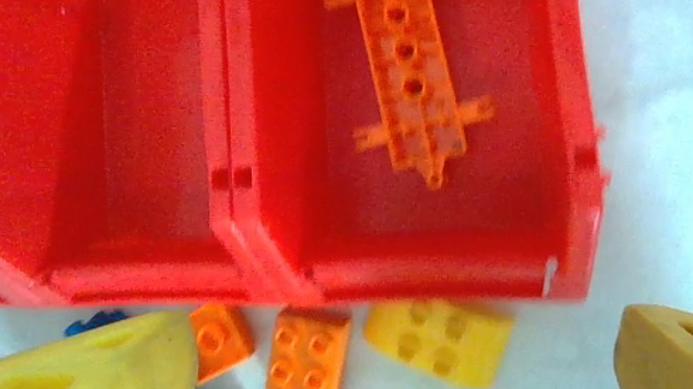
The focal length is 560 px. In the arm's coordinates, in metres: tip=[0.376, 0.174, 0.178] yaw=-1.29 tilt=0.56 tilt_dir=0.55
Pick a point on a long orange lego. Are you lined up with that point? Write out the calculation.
Long orange lego: at (409, 58)
Going straight down, the gripper lands at: (458, 243)
Gap right in the image: about -0.019 m
Gap up in the image: about 0.075 m
Image right, in the arm's axes = (cos(yaw), sin(yaw)) = (cos(-1.29), sin(-1.29)) = (0.277, -0.961)
Image up, in the arm's axes = (-sin(yaw), cos(yaw)) = (0.961, 0.277)
Move = gap right * image right + gap up * image up = -0.019 * (0.277, -0.961) + 0.075 * (0.961, 0.277) = (0.067, 0.039) m
New position = tip + move = (0.376, 0.174) + (0.067, 0.039) = (0.443, 0.213) m
Distance to move = sqrt(0.067^2 + 0.039^2) = 0.078 m
Lined up (within 0.02 m)? 0.078 >= 0.02, so no
